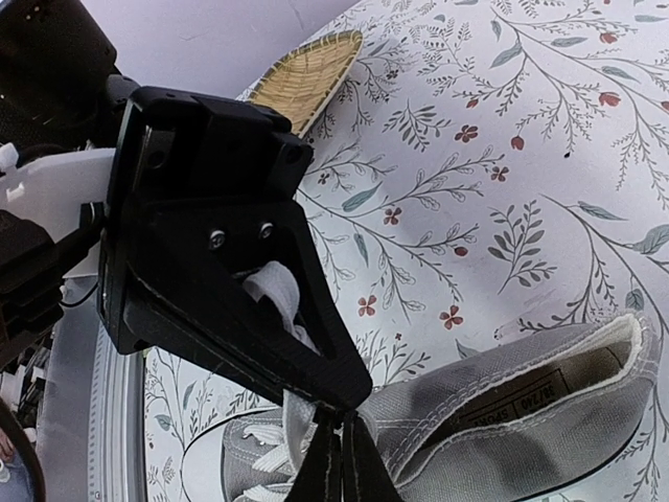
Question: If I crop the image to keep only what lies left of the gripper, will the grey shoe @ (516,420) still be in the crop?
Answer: No.

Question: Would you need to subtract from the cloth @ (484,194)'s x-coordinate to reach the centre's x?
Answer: Yes.

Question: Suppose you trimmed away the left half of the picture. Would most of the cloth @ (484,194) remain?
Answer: Yes.

